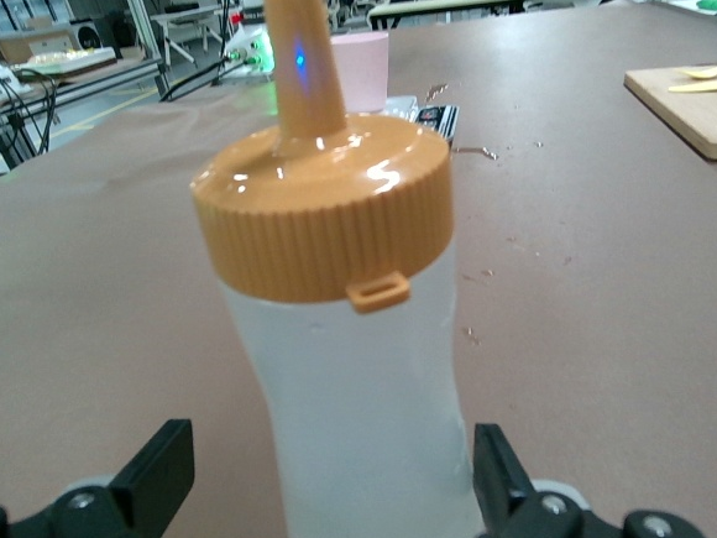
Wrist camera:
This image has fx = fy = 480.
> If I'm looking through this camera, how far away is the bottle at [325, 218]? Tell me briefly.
Estimated at 7.3 cm.
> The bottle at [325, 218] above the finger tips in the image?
Yes.
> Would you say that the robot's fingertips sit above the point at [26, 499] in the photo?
Yes.
